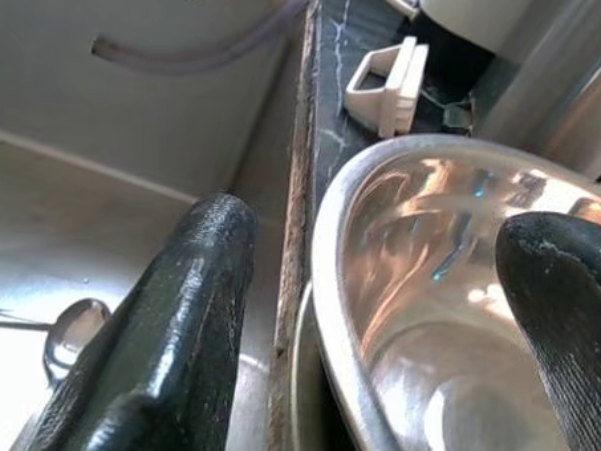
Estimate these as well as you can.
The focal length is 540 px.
The range from the camera to point (455, 277) is sixteen centimetres.
Point (139, 35) is at a depth of forty-two centimetres.
The camera sees point (230, 44) at a depth of forty-two centimetres.
For point (167, 252) versus point (92, 154), the deeper object is point (92, 154).
Between point (468, 169) and point (256, 101), the greater distance from the camera belongs to point (256, 101).
The distance separating point (167, 252) and point (455, 277) is roughly eleven centimetres.
